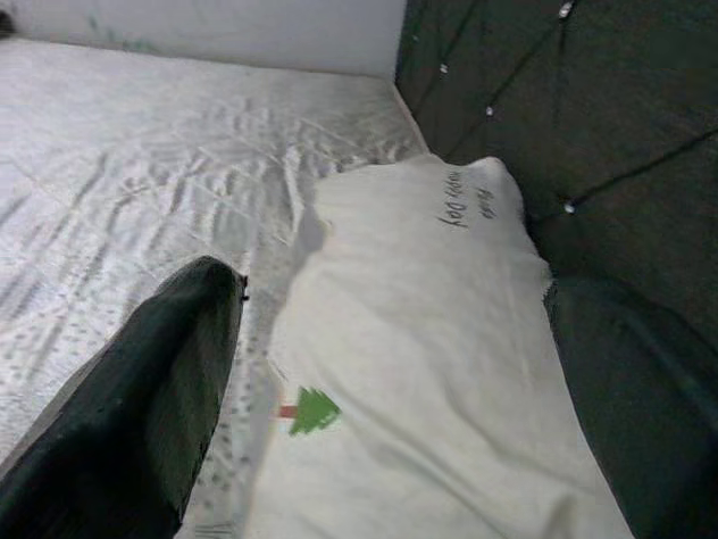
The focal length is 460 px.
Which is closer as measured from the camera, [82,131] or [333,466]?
[333,466]

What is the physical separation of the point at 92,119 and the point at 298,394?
848 mm

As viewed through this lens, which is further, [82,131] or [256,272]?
[82,131]

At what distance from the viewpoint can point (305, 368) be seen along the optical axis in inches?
15.28

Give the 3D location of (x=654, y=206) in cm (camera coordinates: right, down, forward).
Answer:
(27.0, -5.8, 42.3)

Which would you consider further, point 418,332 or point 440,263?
point 440,263

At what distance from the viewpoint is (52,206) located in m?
0.705

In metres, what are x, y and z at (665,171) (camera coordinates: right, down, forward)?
(0.274, -0.088, 0.414)

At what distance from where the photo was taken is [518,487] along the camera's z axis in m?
0.291

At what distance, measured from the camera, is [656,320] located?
74 mm

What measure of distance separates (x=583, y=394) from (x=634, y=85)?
0.472 metres

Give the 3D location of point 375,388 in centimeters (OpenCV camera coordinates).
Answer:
(1.3, 8.9, 35.0)

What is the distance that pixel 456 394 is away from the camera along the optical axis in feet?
1.107

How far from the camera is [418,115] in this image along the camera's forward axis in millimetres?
1109

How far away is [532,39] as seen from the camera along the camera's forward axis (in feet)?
2.058

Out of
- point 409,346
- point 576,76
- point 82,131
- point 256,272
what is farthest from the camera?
point 82,131

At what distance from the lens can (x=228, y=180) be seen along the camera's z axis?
832 millimetres

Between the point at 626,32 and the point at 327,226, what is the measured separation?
36.3 cm

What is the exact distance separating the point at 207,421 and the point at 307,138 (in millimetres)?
975

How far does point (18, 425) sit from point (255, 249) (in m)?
0.349

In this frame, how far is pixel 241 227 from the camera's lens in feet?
2.390

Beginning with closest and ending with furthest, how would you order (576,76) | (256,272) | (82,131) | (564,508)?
(564,508), (576,76), (256,272), (82,131)

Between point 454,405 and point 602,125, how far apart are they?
0.353m
